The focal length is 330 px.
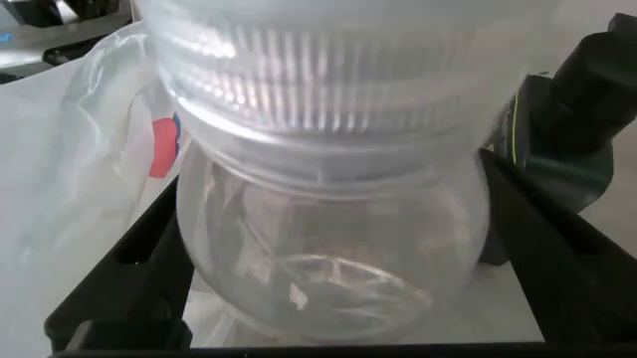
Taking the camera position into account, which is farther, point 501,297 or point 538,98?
point 501,297

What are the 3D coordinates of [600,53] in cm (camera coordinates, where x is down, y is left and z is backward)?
(-4.6, -10.1, -11.3)

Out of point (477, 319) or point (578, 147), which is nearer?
point (578, 147)

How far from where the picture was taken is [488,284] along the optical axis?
0.192 meters

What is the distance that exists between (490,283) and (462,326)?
0.032 metres

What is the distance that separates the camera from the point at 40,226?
5.65 inches

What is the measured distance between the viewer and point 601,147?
12.3 cm

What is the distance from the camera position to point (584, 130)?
119 millimetres

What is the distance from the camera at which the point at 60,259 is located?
0.152 meters

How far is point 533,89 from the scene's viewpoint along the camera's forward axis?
0.440ft

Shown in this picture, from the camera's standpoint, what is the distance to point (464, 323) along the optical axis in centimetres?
18.1

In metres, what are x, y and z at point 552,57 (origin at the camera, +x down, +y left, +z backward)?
(-0.119, -0.228, -0.306)

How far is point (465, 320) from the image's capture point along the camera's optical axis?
0.597 ft

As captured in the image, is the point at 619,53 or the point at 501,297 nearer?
the point at 619,53

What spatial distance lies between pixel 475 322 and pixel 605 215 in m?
0.098

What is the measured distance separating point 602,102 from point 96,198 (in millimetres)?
214

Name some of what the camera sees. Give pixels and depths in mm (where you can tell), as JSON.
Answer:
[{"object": "dark bottle", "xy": [587, 118], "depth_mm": 117}, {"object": "bag", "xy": [90, 149]}, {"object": "clear bottle", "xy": [328, 199]}]

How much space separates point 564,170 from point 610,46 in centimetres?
4.6
